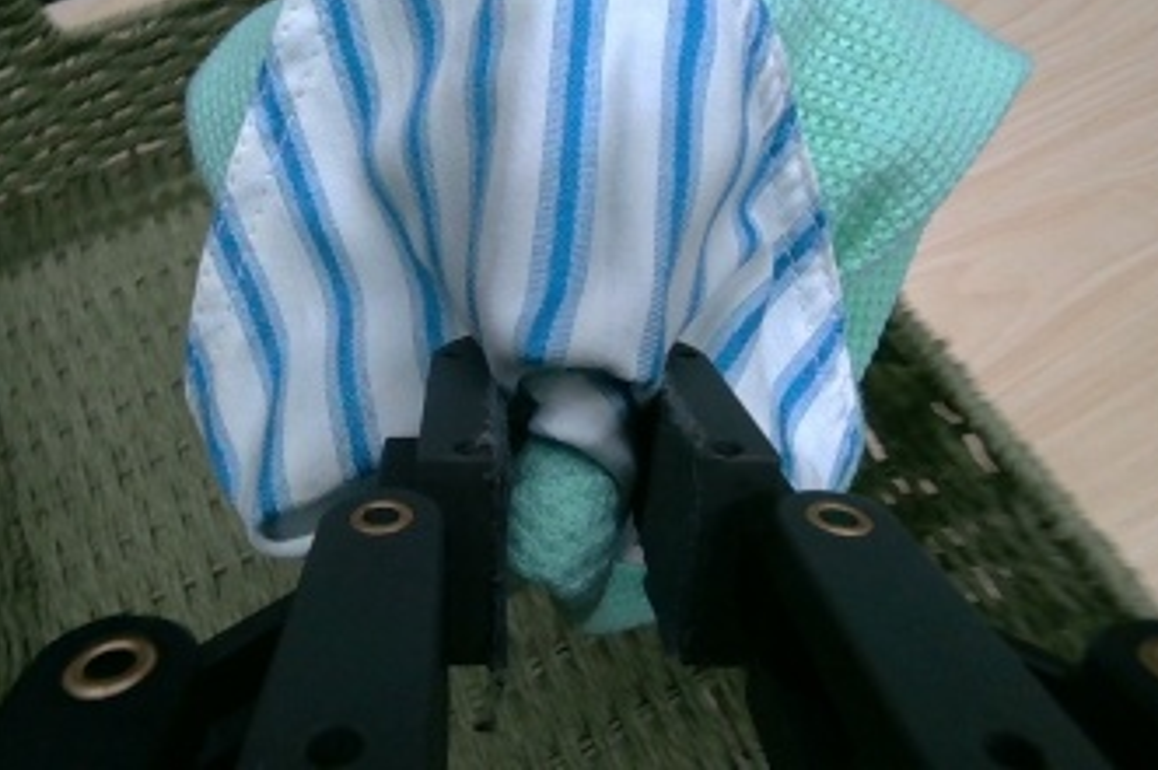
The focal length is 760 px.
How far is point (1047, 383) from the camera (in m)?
0.285
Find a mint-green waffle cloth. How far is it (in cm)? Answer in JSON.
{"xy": [907, 78], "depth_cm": 10.3}
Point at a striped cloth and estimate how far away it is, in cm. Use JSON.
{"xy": [526, 180], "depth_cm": 8.3}
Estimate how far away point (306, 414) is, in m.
0.107
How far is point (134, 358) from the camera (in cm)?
29.8
